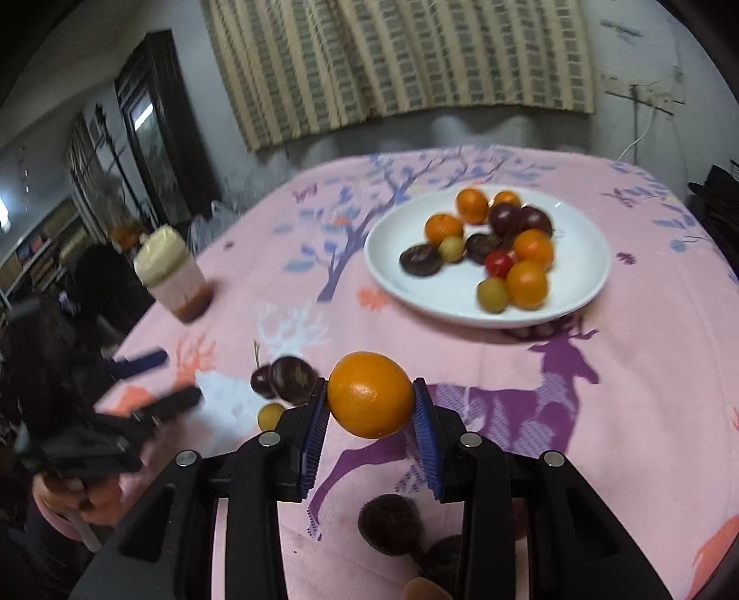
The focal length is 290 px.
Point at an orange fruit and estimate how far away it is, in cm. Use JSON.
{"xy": [370, 394], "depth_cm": 10.3}
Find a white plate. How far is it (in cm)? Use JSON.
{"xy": [587, 273], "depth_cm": 20.8}
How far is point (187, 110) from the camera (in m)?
0.993
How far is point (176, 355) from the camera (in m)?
0.294
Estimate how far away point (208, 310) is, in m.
0.343
